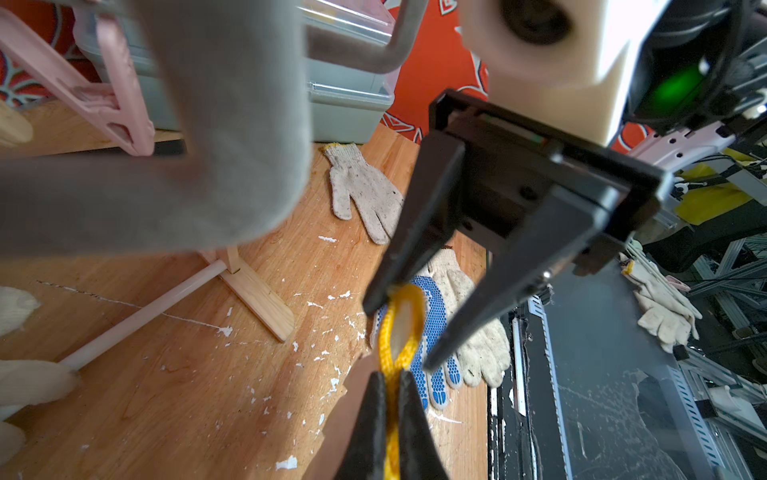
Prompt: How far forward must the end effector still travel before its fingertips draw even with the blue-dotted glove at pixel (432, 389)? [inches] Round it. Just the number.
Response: 6

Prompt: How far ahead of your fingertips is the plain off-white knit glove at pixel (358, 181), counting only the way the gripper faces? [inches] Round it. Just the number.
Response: 17

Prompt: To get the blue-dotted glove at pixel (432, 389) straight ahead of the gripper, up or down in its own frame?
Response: down

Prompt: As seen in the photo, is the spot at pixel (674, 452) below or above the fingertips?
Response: below

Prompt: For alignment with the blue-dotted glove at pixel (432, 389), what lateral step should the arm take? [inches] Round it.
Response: right by 2

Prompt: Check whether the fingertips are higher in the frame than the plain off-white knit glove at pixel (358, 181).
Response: no

